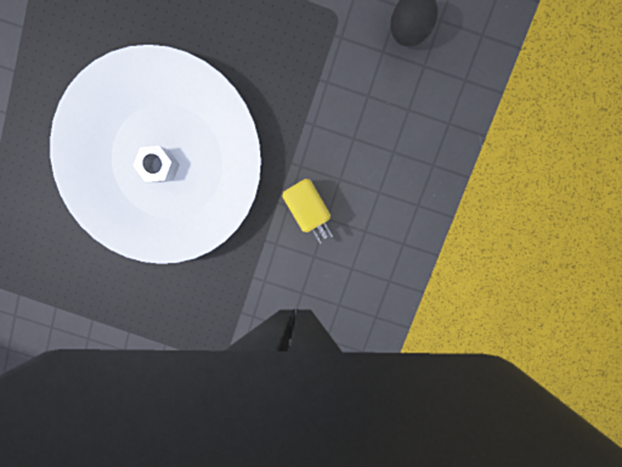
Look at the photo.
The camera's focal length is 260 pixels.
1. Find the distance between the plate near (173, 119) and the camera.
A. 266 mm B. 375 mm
A
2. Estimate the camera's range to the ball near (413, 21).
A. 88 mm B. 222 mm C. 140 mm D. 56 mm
B
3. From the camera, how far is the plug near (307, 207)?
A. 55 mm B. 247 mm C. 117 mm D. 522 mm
B
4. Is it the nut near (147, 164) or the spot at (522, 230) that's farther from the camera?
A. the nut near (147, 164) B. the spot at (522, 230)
B
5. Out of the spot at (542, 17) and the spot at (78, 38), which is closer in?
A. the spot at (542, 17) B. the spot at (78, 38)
B
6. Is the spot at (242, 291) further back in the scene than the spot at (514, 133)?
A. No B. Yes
A
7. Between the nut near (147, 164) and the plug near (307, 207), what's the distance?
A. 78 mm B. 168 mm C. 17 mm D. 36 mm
B
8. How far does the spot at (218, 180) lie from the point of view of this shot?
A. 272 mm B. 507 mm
A
